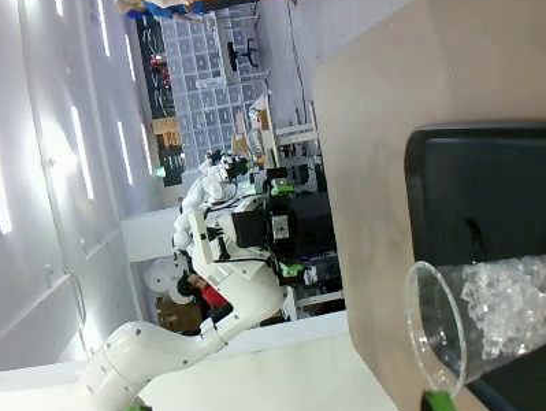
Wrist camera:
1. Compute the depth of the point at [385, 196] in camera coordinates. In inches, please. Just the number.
26.5
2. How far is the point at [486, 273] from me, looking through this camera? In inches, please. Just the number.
11.7
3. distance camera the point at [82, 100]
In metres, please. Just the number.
4.918
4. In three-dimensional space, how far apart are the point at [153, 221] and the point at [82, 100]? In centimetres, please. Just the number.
161.8
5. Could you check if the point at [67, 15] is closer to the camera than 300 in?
yes
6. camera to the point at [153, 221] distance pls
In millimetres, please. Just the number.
5592
